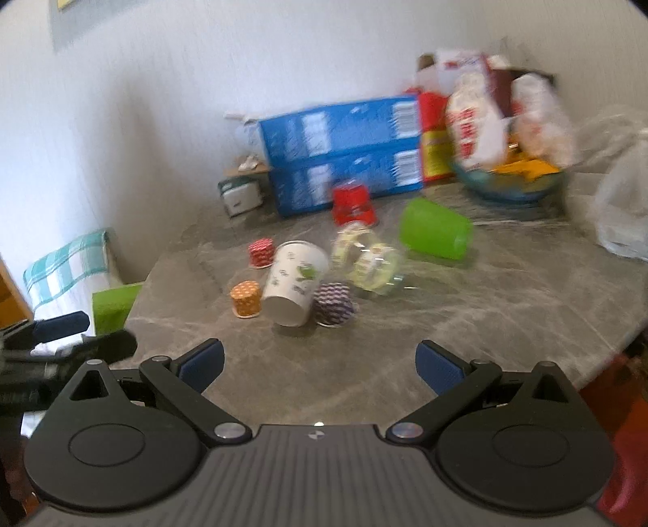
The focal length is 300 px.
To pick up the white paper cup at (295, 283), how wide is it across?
About 57 mm
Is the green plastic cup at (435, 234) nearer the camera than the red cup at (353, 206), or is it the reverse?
The green plastic cup
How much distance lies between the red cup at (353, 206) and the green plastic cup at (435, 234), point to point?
About 169 mm
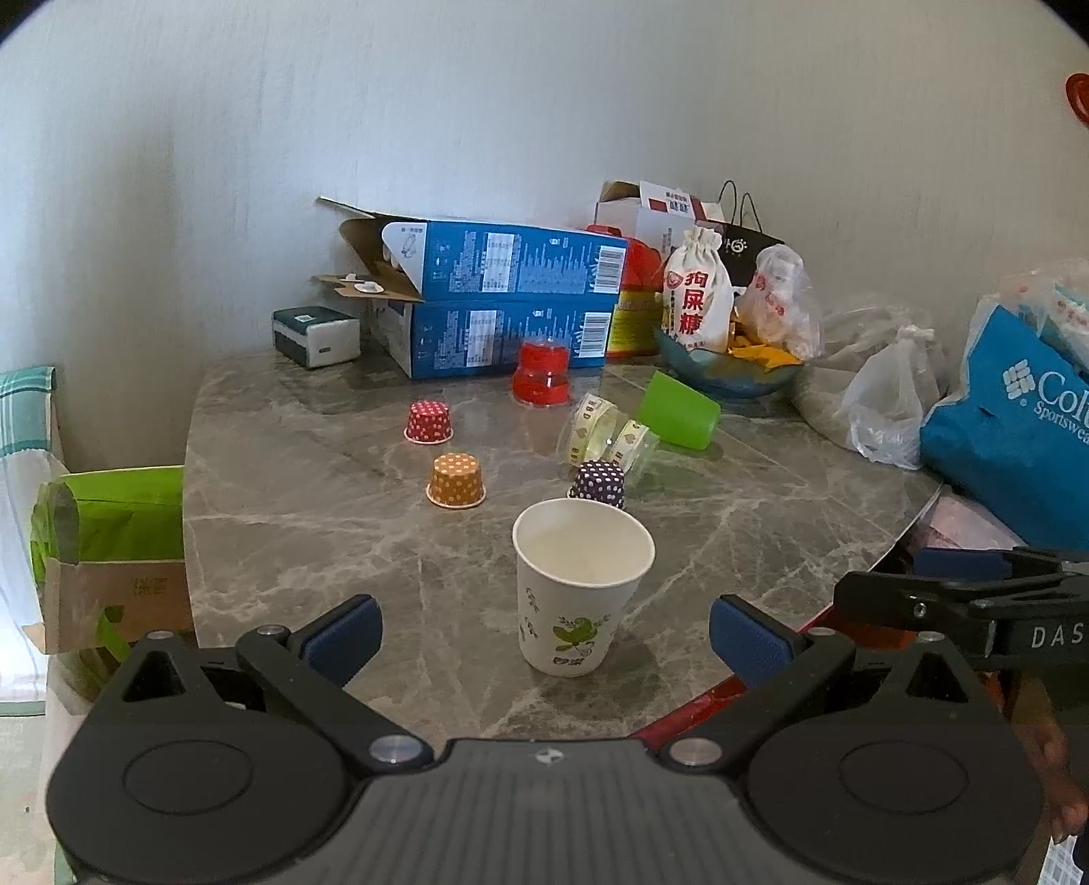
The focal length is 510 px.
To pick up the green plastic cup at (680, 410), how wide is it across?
About 87 mm
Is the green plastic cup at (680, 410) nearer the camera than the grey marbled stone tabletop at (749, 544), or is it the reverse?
The grey marbled stone tabletop
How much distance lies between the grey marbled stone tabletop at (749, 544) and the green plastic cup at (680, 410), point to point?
About 177 mm
